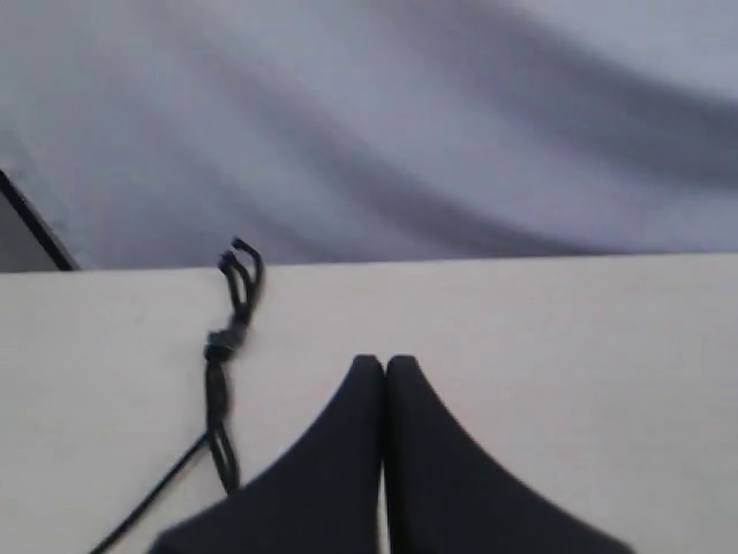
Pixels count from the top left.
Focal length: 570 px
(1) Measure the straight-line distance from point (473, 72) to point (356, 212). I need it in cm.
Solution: Approx. 30.0cm.
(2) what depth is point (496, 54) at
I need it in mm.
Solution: Approx. 745mm.
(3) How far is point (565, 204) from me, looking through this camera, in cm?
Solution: Approx. 87.5cm.
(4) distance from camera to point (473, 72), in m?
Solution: Approx. 0.766m.
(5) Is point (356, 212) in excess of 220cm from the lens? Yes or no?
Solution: No.
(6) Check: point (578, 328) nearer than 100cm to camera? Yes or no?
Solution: Yes.
